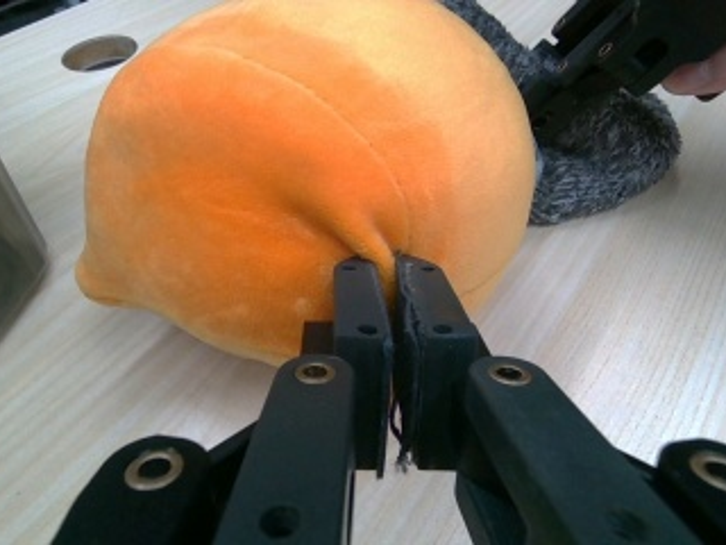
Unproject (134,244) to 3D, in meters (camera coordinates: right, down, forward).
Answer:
(-0.056, -0.007, 0.119)

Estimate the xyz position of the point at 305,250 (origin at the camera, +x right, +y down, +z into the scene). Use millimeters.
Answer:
(-12, -5, 105)

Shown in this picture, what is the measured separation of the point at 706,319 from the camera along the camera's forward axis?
18.8 cm

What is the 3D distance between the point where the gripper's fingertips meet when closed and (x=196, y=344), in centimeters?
9.6

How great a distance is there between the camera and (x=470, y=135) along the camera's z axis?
0.110 meters

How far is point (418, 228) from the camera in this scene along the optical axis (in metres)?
0.111

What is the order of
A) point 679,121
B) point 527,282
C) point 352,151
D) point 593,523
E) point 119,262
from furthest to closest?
point 679,121, point 527,282, point 119,262, point 352,151, point 593,523

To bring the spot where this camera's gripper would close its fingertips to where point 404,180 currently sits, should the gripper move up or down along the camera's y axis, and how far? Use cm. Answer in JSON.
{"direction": "up", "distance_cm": 2.7}

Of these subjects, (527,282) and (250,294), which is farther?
(527,282)

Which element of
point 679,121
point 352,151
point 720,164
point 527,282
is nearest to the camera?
point 352,151

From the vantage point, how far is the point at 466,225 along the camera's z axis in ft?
0.388

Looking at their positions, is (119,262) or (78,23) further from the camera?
(78,23)

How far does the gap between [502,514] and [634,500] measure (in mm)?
24

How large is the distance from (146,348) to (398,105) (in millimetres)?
133

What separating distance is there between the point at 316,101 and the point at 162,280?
0.067 m

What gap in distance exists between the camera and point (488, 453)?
6.6 cm

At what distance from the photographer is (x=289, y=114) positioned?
0.315ft

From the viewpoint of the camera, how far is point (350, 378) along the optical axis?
6.9 cm

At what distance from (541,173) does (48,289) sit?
21.0 centimetres

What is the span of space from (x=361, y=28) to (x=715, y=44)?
0.370 ft

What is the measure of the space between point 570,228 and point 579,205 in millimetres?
11

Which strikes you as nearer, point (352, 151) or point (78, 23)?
point (352, 151)

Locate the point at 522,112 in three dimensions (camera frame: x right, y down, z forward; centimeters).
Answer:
(4.3, -4.3, 13.3)

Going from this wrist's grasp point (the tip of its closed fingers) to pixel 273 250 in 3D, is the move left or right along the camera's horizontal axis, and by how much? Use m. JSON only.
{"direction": "left", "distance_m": 0.024}

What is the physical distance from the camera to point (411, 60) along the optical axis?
0.340ft

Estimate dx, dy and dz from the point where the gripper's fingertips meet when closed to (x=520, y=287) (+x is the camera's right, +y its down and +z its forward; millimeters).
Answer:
(57, -2, 84)

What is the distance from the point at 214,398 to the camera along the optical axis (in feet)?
0.548
